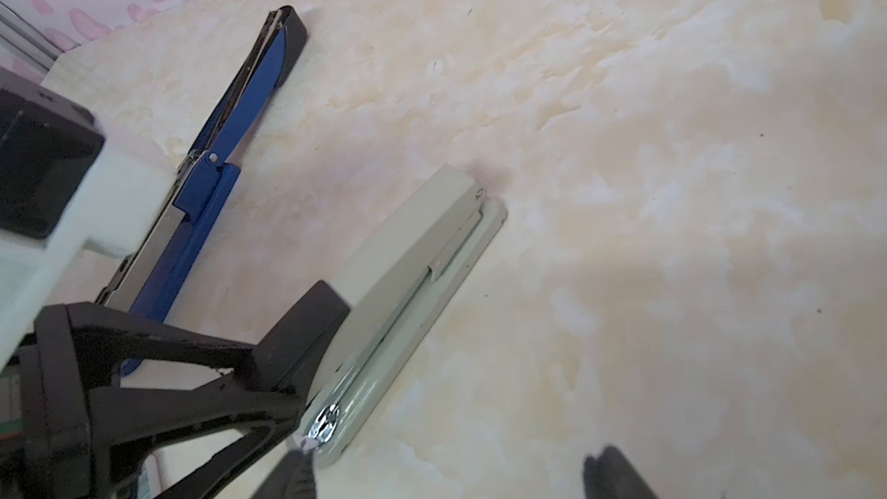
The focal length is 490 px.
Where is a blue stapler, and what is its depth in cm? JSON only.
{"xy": [150, 277], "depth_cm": 33.7}
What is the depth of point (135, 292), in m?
0.328
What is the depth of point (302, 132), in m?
0.370
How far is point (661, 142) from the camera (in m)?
0.240
